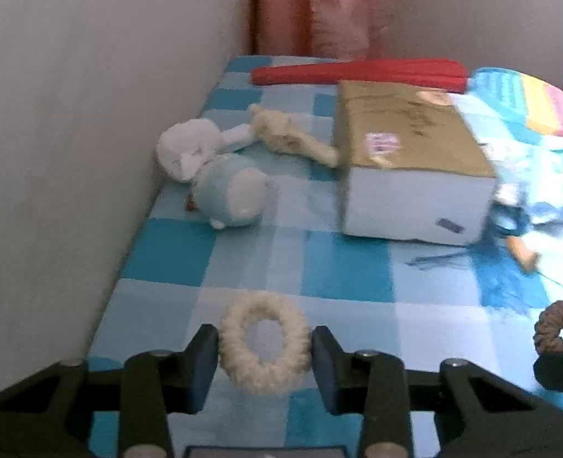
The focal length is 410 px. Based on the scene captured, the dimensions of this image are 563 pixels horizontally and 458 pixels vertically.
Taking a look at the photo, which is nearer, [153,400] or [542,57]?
[153,400]

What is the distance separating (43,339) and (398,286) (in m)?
0.194

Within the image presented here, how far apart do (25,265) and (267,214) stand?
168mm

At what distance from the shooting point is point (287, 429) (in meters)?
0.169

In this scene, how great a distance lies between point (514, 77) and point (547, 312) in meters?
0.507

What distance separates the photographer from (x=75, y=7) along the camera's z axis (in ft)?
0.502

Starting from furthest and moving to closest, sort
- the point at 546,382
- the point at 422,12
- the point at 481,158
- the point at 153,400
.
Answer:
the point at 422,12 > the point at 481,158 > the point at 546,382 > the point at 153,400

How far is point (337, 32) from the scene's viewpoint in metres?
0.566

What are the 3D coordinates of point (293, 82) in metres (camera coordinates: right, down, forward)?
(0.014, -0.170, 0.458)

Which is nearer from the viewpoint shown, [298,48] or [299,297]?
[299,297]

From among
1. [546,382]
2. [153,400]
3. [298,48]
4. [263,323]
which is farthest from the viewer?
[298,48]

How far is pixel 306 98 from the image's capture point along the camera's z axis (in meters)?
0.430

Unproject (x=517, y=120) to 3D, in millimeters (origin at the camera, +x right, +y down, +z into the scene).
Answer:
(285, -131, 425)

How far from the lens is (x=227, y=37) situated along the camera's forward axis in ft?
1.580

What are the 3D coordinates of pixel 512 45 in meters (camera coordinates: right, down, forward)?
(0.734, -0.579, 1.054)

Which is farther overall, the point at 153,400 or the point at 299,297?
the point at 299,297

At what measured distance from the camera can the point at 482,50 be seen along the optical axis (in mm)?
1088

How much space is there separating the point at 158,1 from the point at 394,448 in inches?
11.53

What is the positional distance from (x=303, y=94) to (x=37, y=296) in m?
0.357

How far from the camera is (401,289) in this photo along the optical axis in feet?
0.766

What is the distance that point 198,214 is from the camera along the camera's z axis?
0.918ft

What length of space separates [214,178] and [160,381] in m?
0.166

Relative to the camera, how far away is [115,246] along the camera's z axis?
23.4 cm
